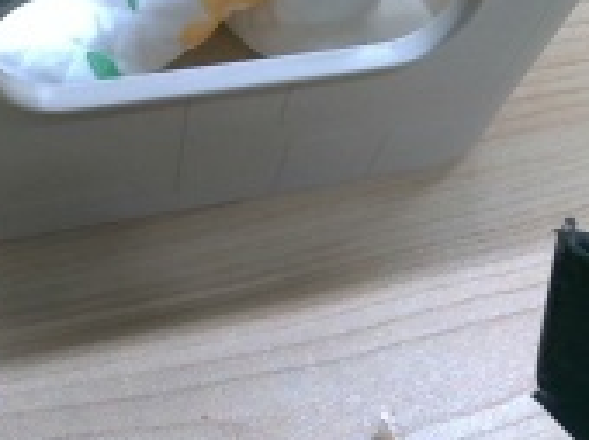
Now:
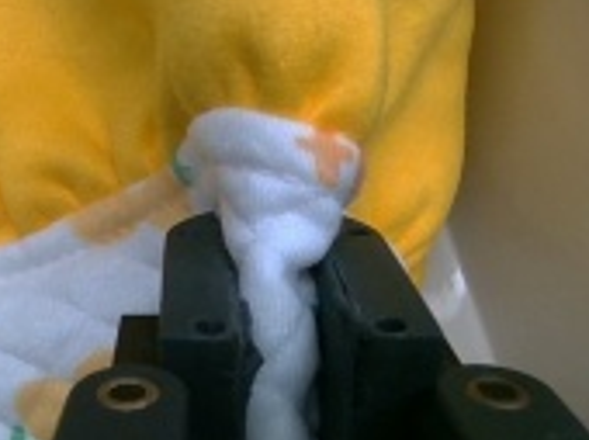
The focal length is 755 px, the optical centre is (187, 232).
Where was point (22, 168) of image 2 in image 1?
out of view
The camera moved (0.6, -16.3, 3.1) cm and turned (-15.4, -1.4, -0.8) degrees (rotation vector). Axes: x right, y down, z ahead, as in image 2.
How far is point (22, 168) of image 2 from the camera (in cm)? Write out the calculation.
Same point in image 1: out of view, so can't triangulate
Depth by eye ≈ 10.6 cm
